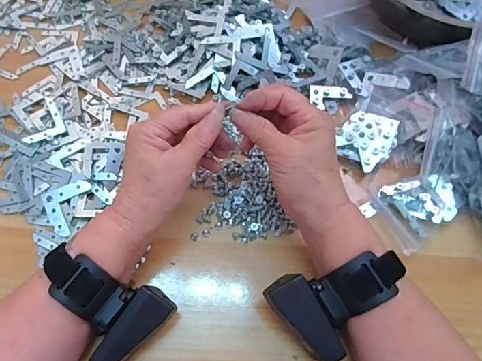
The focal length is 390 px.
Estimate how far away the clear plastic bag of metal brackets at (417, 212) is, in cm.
36.1
